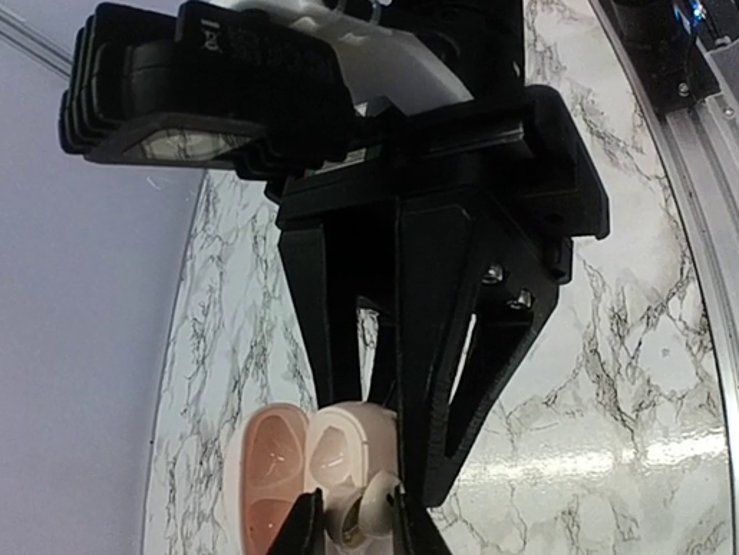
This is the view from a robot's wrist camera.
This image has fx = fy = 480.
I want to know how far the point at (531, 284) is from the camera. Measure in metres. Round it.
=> 0.13 m
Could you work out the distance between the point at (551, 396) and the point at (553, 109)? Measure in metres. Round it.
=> 0.29 m
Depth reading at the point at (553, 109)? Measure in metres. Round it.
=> 0.11 m
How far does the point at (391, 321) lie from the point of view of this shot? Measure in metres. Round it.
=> 0.16 m
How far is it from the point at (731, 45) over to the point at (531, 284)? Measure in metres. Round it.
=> 0.42 m
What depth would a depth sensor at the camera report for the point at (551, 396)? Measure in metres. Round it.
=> 0.35 m
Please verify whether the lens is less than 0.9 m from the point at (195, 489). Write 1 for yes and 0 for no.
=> 1
